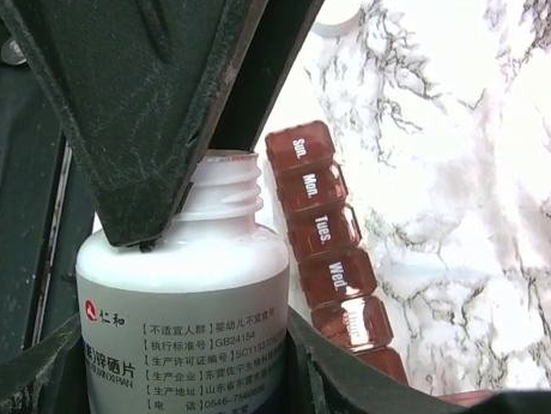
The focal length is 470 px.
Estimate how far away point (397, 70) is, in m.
0.319
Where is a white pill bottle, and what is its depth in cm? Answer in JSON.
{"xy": [183, 317], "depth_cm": 9.2}
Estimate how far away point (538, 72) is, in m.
0.301
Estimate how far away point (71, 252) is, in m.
0.330
